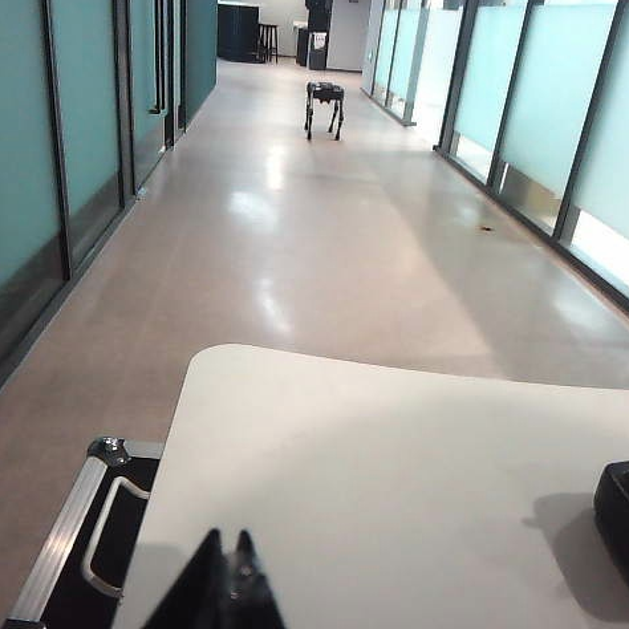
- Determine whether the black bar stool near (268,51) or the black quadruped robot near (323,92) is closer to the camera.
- The black quadruped robot
